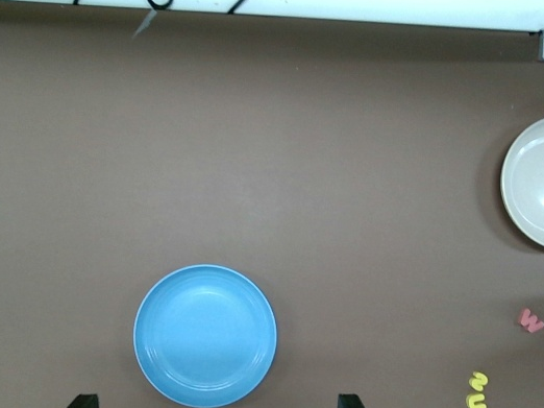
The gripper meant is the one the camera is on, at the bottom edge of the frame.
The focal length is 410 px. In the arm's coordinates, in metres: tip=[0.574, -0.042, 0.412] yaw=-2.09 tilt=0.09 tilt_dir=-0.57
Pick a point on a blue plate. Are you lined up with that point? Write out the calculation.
Blue plate: at (205, 336)
Going straight down, the gripper lands at: (237, 295)
Gap right in the image ≈ -0.046 m
Gap up in the image ≈ -0.057 m
Image right, in the arm's axes = (cos(yaw), sin(yaw)) = (cos(-2.09), sin(-2.09)) = (-0.496, -0.868)
Image up, in the arm's axes = (-sin(yaw), cos(yaw)) = (0.868, -0.496)
Move = gap right × image right + gap up × image up = -0.046 × (-0.496, -0.868) + (-0.057) × (0.868, -0.496) = (-0.027, 0.068) m
Goal = tip + move = (0.574, -0.042) + (-0.027, 0.068) = (0.547, 0.026) m
Length of the move = √((-0.027)² + 0.068²) = 0.073 m
Lined up (within 0.02 m)? 0.073 ≥ 0.02, so no
